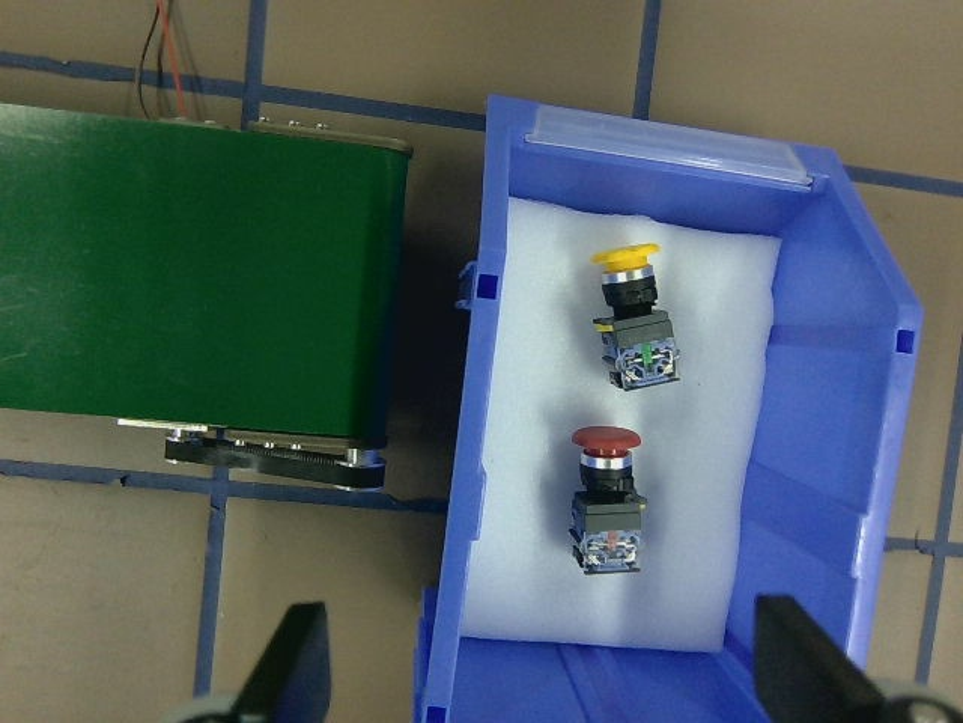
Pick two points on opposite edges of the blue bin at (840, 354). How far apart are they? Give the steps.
Real size ≈ 20.2 cm
Edge pixels: (462, 410), (896, 467)
Size in pixels = √((896 - 462)² + (467 - 410)²) = 438 px
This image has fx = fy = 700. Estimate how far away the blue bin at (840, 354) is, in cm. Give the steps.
Depth = focal length × real size / size in pixels = 700 × 20.2 / 438 = 32.3 cm
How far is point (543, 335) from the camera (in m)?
0.412
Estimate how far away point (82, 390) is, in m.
0.353
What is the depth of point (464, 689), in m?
0.371
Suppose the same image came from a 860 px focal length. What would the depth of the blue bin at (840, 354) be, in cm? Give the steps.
Depth = focal length × real size / size in pixels = 860 × 20.2 / 438 = 39.7 cm
